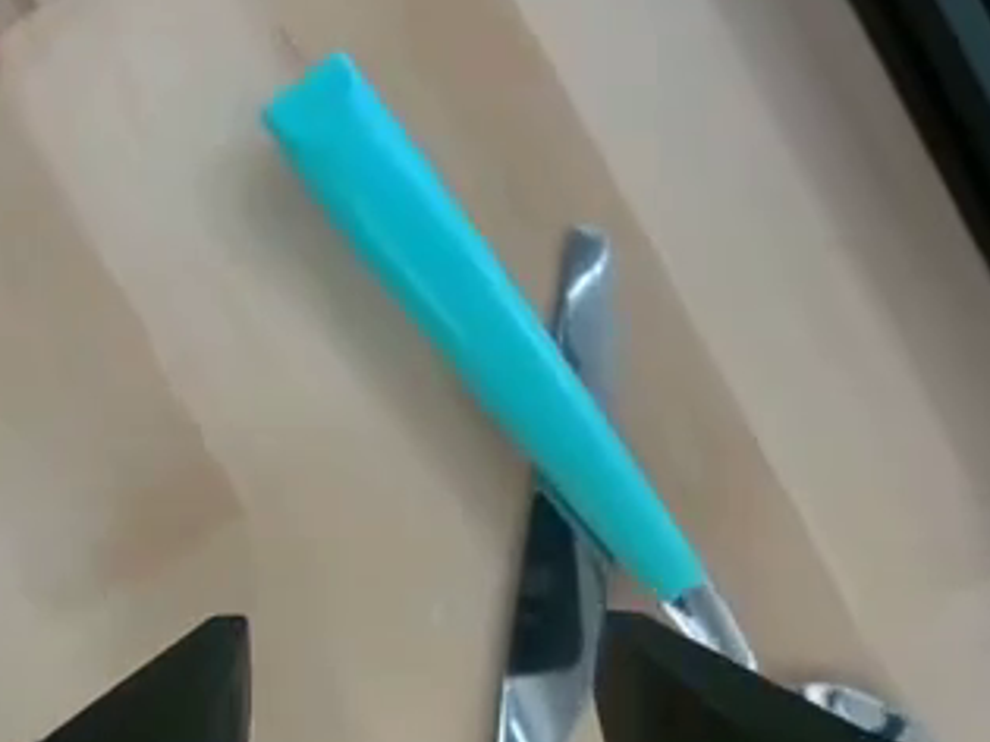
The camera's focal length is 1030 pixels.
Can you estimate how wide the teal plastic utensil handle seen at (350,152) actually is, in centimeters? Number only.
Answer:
1.6
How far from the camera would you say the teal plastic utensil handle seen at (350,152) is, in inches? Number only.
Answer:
6.8
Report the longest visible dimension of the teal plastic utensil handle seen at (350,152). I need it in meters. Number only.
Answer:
0.113
